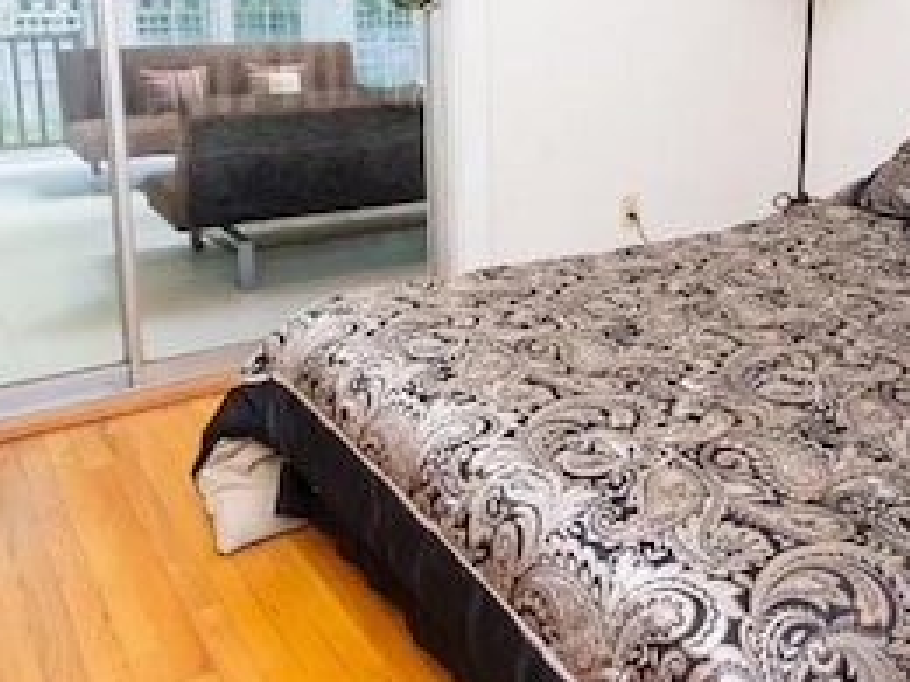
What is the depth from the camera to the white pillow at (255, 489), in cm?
233.6
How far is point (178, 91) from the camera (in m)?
3.016
